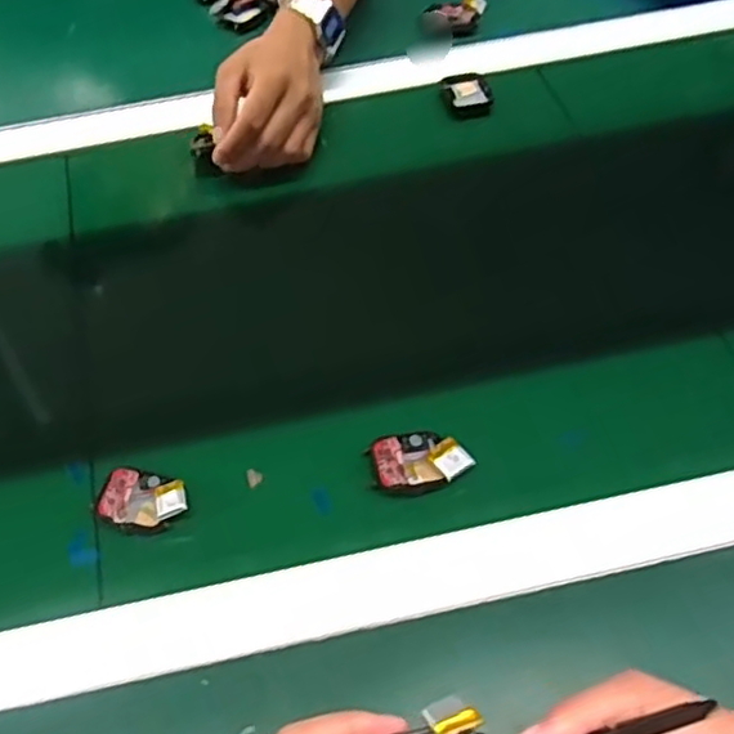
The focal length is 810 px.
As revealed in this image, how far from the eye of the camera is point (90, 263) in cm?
111.0

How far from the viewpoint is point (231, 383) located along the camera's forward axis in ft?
3.934

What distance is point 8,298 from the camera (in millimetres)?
1079

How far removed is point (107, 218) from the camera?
109.0cm

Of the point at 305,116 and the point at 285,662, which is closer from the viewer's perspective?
the point at 285,662

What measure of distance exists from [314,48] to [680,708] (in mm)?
552

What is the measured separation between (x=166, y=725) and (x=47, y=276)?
84.6 cm

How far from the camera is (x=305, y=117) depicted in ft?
2.049

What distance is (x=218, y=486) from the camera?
473mm

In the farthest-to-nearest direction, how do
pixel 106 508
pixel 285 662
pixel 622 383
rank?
pixel 622 383
pixel 106 508
pixel 285 662

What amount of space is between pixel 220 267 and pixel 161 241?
90 millimetres

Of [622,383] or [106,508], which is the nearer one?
[106,508]

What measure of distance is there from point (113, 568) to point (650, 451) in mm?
322

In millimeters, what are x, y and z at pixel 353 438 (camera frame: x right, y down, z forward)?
(-9, 44, 495)

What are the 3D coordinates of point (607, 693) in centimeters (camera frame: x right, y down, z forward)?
(8.5, 11.8, 30.3)

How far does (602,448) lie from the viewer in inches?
19.96

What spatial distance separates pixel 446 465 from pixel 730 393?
0.607 feet

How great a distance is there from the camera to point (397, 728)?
1.110ft

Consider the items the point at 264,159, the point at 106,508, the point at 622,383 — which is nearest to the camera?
the point at 106,508

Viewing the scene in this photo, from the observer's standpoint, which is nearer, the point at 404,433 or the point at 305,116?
the point at 404,433

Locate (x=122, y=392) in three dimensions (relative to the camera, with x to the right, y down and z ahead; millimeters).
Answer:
(-361, 37, 1167)

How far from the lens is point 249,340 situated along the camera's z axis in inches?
46.48

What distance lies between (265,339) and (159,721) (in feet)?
2.694
